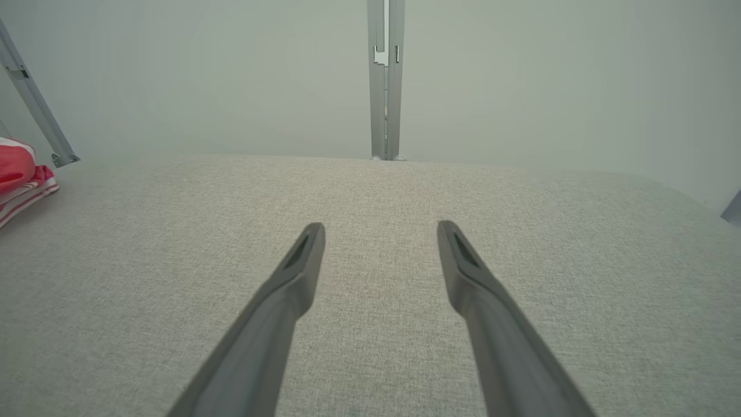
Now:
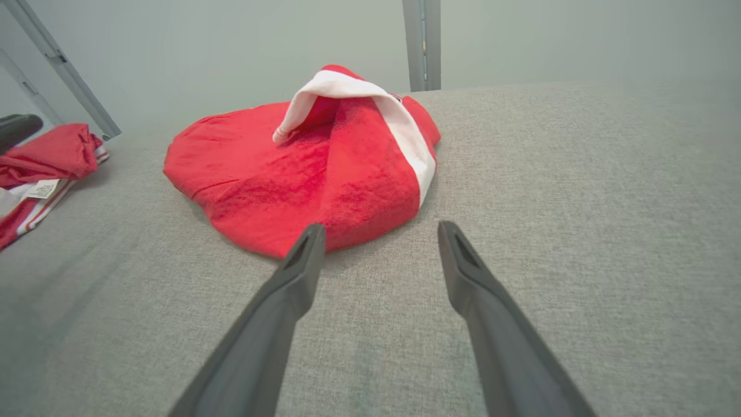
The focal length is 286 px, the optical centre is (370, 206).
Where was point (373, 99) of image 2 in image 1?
moved
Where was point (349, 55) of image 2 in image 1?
[318, 112]
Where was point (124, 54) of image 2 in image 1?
[94, 82]
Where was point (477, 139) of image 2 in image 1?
[413, 214]
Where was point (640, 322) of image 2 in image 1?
hidden
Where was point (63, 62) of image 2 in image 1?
[25, 78]
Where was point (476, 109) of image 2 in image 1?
[417, 183]
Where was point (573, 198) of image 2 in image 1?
hidden
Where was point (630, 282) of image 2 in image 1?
hidden
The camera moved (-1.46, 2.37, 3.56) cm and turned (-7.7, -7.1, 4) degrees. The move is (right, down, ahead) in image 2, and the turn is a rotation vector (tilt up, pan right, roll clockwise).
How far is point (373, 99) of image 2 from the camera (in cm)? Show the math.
In image 1: it moved, so can't triangulate
Depth by eye ≈ 19.1 cm
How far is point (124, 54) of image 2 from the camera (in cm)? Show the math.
In image 1: (94, 82)
Lens distortion: too large to triangulate
Depth by eye ≈ 74.3 cm
